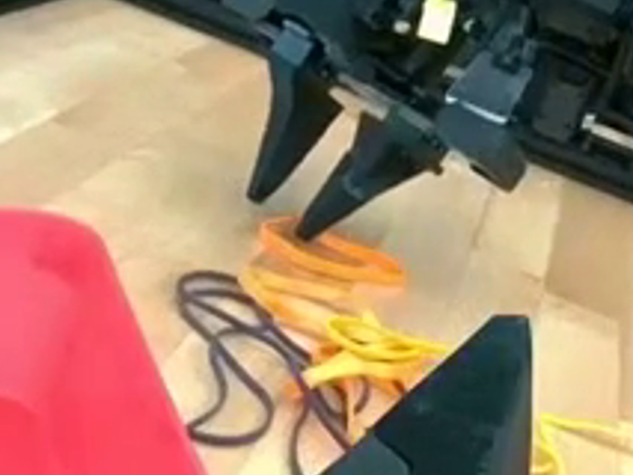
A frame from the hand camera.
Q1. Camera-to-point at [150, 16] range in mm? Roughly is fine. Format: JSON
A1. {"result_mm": 738}

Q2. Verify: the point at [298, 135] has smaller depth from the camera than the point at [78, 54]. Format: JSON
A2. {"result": true}

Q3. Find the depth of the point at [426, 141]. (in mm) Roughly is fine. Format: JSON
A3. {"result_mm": 469}

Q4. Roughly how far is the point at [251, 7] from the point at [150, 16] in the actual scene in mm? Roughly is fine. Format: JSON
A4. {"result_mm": 245}

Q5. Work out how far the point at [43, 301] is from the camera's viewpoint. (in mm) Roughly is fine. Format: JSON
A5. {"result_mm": 334}

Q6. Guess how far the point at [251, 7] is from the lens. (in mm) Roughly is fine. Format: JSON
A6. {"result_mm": 513}

